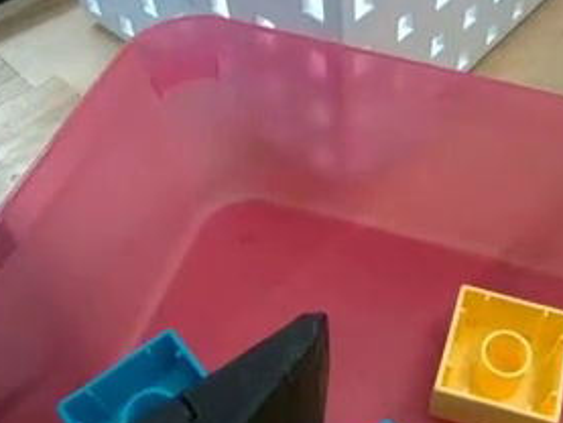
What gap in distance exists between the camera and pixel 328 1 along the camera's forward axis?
17.1 centimetres

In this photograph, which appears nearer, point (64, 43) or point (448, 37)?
point (448, 37)

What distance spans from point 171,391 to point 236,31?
95 mm

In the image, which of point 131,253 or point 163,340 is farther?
point 131,253

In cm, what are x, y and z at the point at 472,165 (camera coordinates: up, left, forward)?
(1.3, -5.5, 18.4)

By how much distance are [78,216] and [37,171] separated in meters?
0.019

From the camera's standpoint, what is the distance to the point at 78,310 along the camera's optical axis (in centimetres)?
18.5

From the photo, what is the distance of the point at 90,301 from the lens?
0.189m

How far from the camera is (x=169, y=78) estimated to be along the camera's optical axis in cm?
19.1

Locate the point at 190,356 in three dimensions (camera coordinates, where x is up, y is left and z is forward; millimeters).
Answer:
(-36, 22, 171)

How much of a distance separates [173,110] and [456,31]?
0.102 metres

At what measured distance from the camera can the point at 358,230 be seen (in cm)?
21.8

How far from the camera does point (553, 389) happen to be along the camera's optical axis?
15.4 centimetres

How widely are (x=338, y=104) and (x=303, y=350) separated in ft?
0.365

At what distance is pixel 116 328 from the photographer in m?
0.200

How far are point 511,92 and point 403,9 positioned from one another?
4.9cm

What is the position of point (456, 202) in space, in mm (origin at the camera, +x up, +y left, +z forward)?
(3, -54, 198)

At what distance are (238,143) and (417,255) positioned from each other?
0.067m

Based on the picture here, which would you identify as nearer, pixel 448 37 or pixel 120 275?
pixel 120 275

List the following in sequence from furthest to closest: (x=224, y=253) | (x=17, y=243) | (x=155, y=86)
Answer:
1. (x=224, y=253)
2. (x=155, y=86)
3. (x=17, y=243)

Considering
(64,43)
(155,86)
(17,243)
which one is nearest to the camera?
(17,243)

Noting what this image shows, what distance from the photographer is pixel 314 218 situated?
222 mm

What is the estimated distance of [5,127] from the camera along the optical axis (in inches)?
10.30
